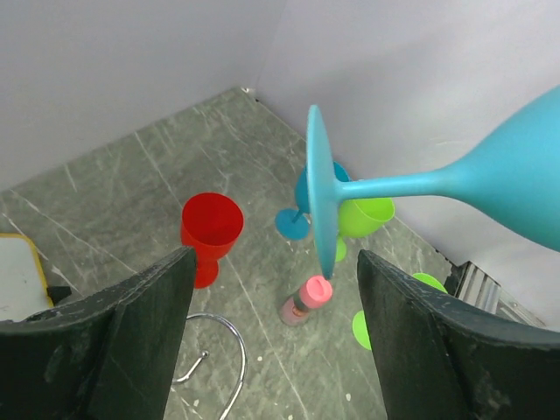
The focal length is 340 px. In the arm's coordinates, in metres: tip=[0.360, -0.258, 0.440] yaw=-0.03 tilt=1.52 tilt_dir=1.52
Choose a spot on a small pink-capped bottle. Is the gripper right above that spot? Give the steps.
Small pink-capped bottle: pixel (316, 292)
Where the gripper would land: (282, 255)
Offset right in the picture ≈ 0.158 m
Offset up in the picture ≈ 0.132 m (measured parallel to the ground, though from here the point appears below the landing spot)
Picture right, in the arm's axes = (cos(yaw), sin(yaw)) = (cos(-0.03), sin(-0.03)) = (1.000, -0.030)
Picture up, in the arm's axes = (-sin(yaw), cos(yaw)) = (0.030, 1.000)
Move = offset right · picture right + offset up · picture up = 0.158 · (1.000, -0.030) + 0.132 · (0.030, 1.000) = (0.162, 0.127) m
Goal = tip + move = (0.360, -0.258) + (0.162, 0.127) = (0.522, -0.131) m
Distance to move = √(0.162² + 0.127²) = 0.206 m
Lined up (within 0.02 m)? 0.206 ≥ 0.02, so no
